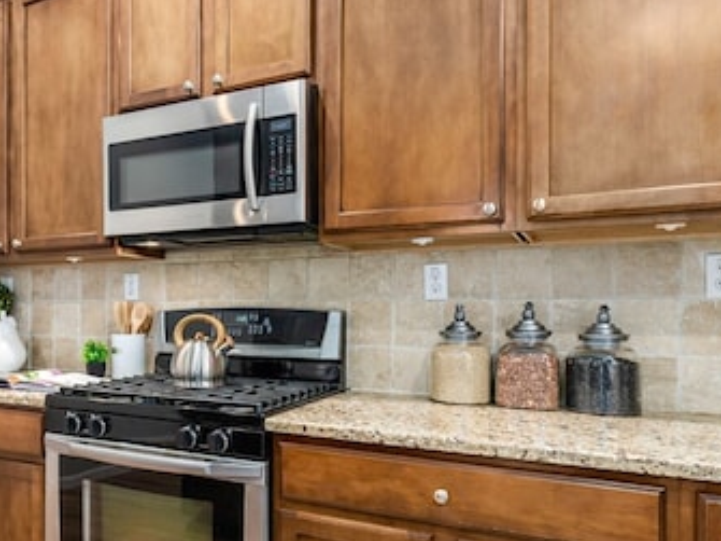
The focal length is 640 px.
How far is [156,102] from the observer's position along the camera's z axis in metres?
2.10

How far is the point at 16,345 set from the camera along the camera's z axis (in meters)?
2.53

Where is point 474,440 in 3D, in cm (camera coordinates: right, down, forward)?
(23, 37, 142)

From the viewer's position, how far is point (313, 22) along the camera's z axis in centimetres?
195

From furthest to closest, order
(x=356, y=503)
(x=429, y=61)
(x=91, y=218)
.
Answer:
(x=91, y=218), (x=429, y=61), (x=356, y=503)

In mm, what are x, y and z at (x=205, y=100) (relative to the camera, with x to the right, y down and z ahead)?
(-492, -530, 1984)

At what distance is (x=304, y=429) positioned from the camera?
1.54 m

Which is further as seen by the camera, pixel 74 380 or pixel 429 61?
pixel 74 380

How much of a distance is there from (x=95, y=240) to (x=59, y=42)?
0.77m

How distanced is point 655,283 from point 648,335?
0.14m

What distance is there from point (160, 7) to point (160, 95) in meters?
0.30

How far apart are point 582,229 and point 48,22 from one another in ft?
6.49

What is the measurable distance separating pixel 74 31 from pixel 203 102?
0.72 m

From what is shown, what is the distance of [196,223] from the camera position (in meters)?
1.98

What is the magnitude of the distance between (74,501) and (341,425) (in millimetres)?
867

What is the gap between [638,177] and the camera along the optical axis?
5.49 feet

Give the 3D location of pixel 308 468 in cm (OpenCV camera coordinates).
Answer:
(-13, 49, 155)

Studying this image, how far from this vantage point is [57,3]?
90.0 inches

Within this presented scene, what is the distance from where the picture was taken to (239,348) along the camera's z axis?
7.30 ft

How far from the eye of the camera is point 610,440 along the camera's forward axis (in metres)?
1.46

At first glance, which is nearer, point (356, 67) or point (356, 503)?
point (356, 503)

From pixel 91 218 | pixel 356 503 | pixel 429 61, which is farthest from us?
pixel 91 218
